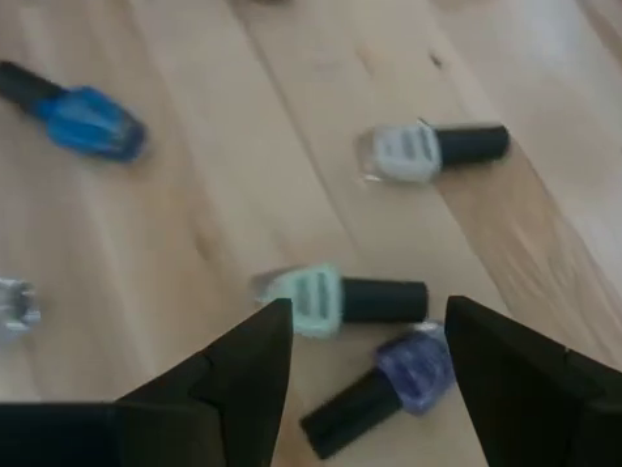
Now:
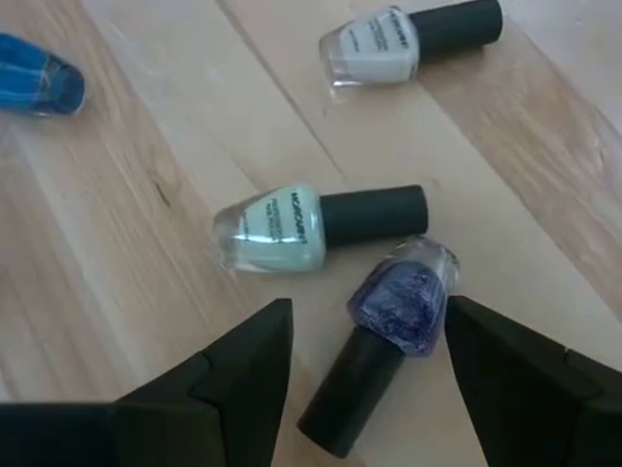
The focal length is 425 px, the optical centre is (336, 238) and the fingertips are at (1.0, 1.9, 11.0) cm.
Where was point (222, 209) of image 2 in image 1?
[256, 274]
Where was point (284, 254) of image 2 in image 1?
[306, 322]
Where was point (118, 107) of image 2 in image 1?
[173, 162]
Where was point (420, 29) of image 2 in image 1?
[443, 146]
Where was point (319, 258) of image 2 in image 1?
[335, 329]
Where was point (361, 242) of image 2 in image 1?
[371, 323]
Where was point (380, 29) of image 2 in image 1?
[411, 140]
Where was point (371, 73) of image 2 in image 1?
[397, 174]
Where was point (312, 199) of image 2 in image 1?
[336, 280]
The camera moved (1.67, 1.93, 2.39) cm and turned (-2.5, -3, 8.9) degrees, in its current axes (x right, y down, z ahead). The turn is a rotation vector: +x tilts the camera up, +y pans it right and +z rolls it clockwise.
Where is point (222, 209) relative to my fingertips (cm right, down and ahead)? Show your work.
Same point in image 1: (256, 274)
Lens distortion: small
Without the rotation = (256, 274) rotated by (2.5, 3, -8.9) degrees = (284, 265)
Disparity in x = 284 - 222 = 62 px
Pixels from centre = 284 - 336 = -52 px
Depth = (focal length · move right - pixels from centre · move ahead) / disparity = (425 · 1.67 - (-52) · 2.39) / 62 = (709.75 - (-124.28)) / 62 = 834.03 / 62 = 13.5 cm
Right of the camera = (x - centre x) · depth / focal length = (222 - 336) · 13.5 / 425 = -3.6 cm
Down from the camera = (y - centre y) · depth / focal length = (209 - 238) · 13.5 / 425 = -0.9 cm
From the fingertips = (right, down, depth) - fingertips = (-3.6, -0.9, 13.5) - (1.0, 1.9, 11.0) = (-4.6, -2.8, 2.5) cm
Between the fingers? no
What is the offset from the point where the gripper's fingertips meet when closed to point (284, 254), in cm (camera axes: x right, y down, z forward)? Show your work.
Same point in image 1: (306, 322)
Lens distortion: small
Without the rotation = (306, 322) rotated by (2.5, 3, -8.9) degrees = (340, 305)
Disparity in x = 340 - 284 = 56 px
Pixels from centre = 340 - 336 = 4 px
Depth = (focal length · move right - pixels from centre · move ahead) / disparity = (425 · 1.67 - 4 · 2.39) / 56 = (709.75 - 9.56) / 56 = 700.19 / 56 = 12.5 cm
Right of the camera = (x - centre x) · depth / focal length = (284 - 336) · 12.5 / 425 = -1.5 cm
Down from the camera = (y - centre y) · depth / focal length = (254 - 238) · 12.5 / 425 = 0.5 cm
From the fingertips = (right, down, depth) - fingertips = (-1.5, 0.5, 12.5) - (1.0, 1.9, 11.0) = (-2.5, -1.4, 1.5) cm
Between the fingers? no
